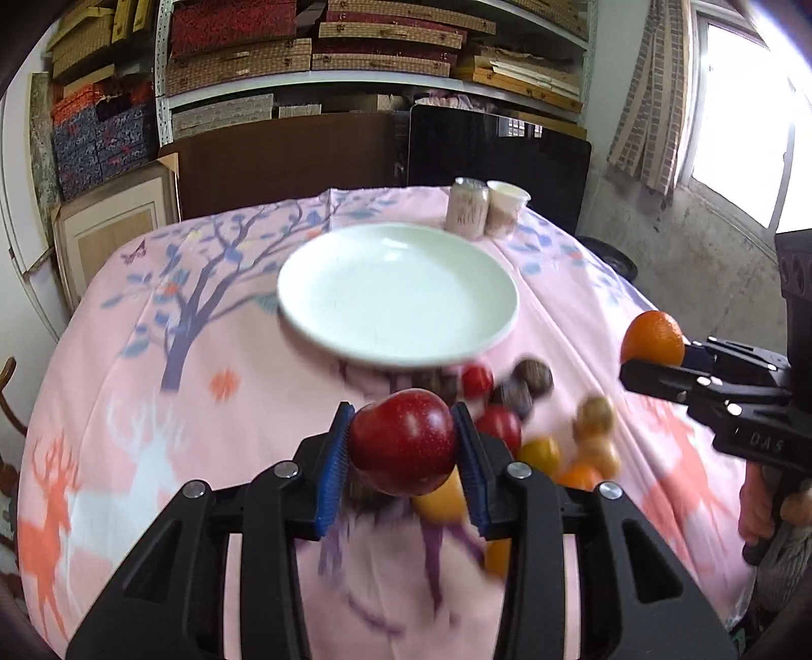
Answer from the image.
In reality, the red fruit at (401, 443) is 3.7 cm wide.
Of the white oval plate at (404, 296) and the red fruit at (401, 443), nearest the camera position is the red fruit.
